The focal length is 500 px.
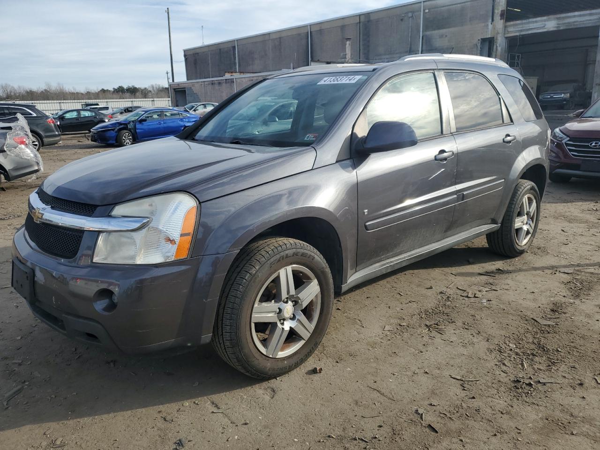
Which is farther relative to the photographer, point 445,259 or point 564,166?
point 564,166

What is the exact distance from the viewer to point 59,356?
10.4 ft

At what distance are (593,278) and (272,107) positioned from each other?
3150mm

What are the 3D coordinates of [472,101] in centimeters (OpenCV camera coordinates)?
(144, -104, 419)

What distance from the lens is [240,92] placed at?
432 centimetres

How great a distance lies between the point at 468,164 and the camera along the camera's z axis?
3.98 meters

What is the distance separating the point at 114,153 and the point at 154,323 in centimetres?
164

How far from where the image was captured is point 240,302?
2.57m

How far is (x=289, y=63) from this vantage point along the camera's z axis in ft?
167

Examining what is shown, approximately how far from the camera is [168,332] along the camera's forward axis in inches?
97.0

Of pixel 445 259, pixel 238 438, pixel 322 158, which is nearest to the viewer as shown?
pixel 238 438

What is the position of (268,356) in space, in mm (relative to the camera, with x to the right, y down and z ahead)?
(-176, 733, 2787)

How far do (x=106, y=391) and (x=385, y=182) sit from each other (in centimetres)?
211

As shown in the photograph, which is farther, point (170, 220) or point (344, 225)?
point (344, 225)

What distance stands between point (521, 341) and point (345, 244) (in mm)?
1342

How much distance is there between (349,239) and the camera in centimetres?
315

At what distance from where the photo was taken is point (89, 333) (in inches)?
97.5

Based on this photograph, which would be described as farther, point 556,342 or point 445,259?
point 445,259

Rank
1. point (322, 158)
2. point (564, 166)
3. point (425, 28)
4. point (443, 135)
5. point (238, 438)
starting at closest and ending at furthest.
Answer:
point (238, 438) → point (322, 158) → point (443, 135) → point (564, 166) → point (425, 28)

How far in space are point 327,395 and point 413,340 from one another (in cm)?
87

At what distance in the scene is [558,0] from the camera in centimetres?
3312

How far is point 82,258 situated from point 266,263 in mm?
910

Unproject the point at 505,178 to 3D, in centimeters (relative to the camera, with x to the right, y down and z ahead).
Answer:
(181, -41, 442)
